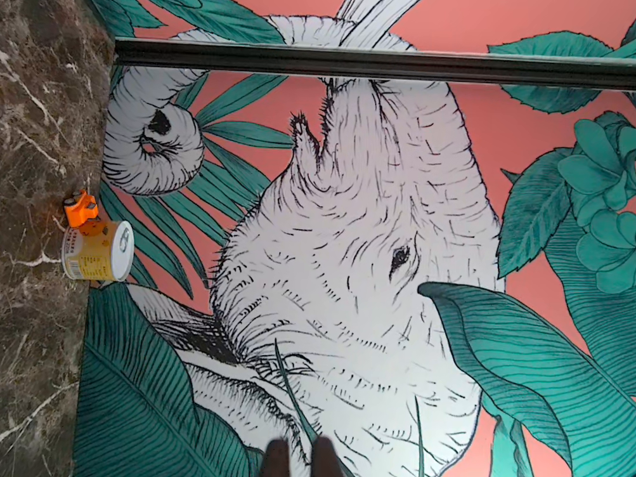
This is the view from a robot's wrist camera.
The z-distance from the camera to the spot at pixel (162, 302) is 68.8cm.
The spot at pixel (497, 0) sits 61.7cm from the camera.
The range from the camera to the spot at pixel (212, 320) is 69.2cm.
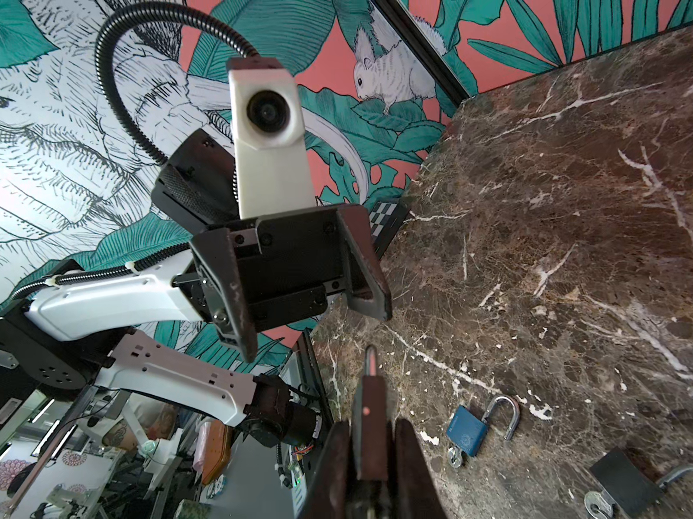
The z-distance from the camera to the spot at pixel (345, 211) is 18.6cm.
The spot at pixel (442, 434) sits 33.2cm from the camera.
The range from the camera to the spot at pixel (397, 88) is 74.6cm.
